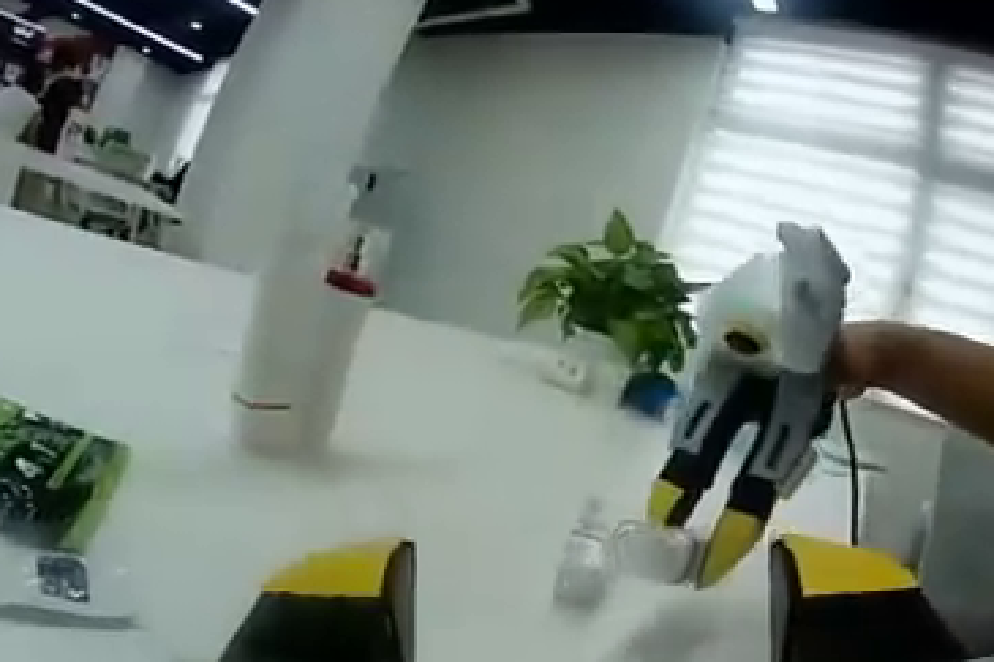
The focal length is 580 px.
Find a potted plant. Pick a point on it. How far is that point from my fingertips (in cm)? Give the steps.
Where the fingertips would meet: pixel (571, 496), depth: about 12.4 cm
Potted plant: pixel (616, 295), depth: about 115.2 cm
Forward = object depth - fingertip depth = 115.2 - 12.4 = 102.8 cm
Right of the fingertips: about 7.1 cm
Down from the fingertips: about -0.9 cm
Straight-line distance = sqrt(forward^2 + right^2 + down^2) = sqrt(102.8^2 + 7.1^2 + (-0.9)^2) = 103.0 cm
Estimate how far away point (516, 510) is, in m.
0.392
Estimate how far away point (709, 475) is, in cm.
33.2
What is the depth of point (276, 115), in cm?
240.2
